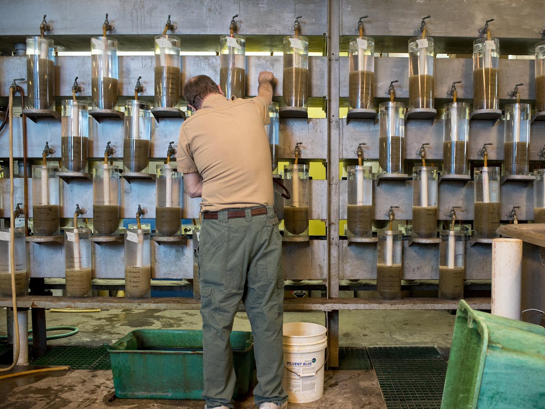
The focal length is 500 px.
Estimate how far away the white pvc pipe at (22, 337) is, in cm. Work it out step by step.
Endpoints: (20, 310), (21, 365)
Real span ≈ 36.8 cm
Span in the image = sqrt((21 - 20)^2 + (365 - 310)^2) = 55 px
Depth = focal length * real span / span in the image = 500 * 36.8 / 55 = 334.5 cm
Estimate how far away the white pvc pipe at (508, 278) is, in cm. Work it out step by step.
Endpoints: (507, 237), (506, 317)
Real span ≈ 30.6 cm
Span in the image = sqrt((507 - 506)^2 + (317 - 237)^2) = 80 px
Depth = focal length * real span / span in the image = 500 * 30.6 / 80 = 191.2 cm
